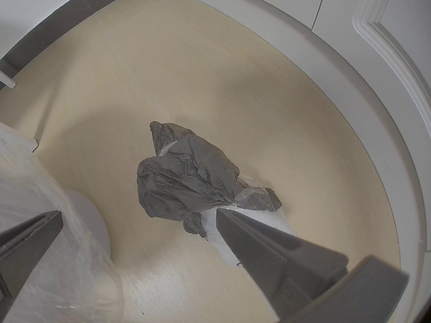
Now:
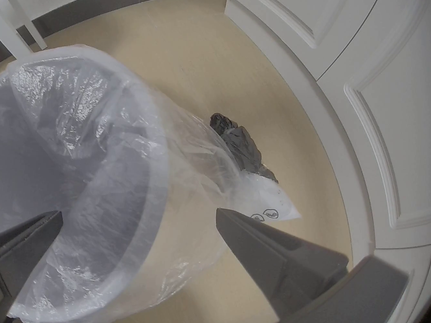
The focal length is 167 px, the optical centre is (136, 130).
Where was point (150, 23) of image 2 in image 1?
[102, 30]
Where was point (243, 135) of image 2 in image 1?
[191, 150]
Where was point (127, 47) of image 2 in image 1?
[79, 64]
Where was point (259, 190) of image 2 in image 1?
hidden
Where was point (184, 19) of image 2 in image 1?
[137, 14]
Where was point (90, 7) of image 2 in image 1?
[46, 33]
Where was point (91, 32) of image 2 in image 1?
[50, 58]
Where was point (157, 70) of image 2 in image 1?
[107, 81]
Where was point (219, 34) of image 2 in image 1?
[177, 16]
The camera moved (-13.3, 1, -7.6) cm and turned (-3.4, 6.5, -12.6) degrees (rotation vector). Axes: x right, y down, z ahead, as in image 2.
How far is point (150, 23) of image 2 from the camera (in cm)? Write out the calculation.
Match in image 1: (102, 30)
Lens distortion: too large to triangulate
Estimated depth ≈ 51.7 cm
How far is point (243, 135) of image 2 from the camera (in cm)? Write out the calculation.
Match in image 1: (191, 150)
Lens distortion: too large to triangulate
Estimated depth ≈ 22.6 cm
